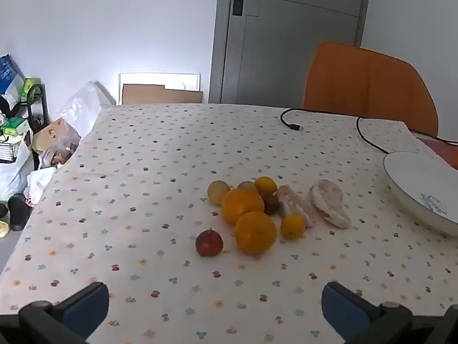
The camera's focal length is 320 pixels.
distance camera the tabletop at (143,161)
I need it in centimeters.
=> Depth: 42.9 centimeters.
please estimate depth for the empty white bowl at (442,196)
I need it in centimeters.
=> The camera is 42.5 centimeters from the empty white bowl at (442,196).
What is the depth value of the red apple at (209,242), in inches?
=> It's roughly 11.4 inches from the lens.
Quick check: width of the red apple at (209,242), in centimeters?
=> 2.6 centimeters
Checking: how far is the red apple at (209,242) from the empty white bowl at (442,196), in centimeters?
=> The distance is about 39.2 centimeters.
